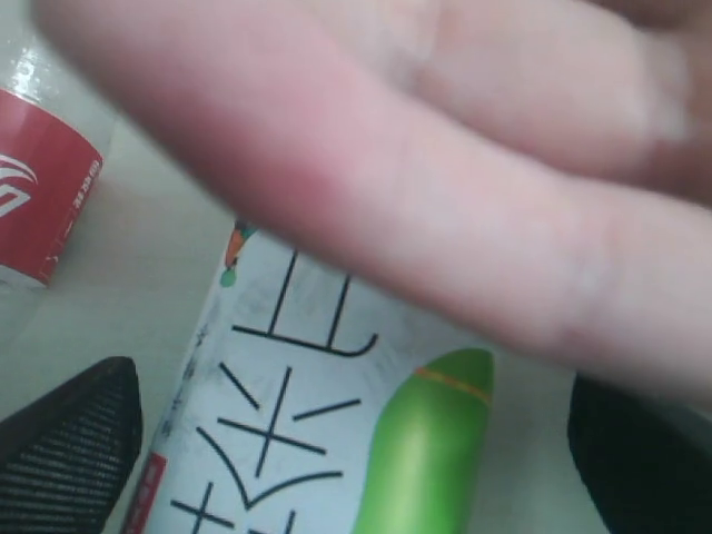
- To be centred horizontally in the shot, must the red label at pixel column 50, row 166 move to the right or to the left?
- Right
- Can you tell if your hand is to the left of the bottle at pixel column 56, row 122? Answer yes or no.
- No
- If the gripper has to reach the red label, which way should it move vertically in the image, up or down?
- Up
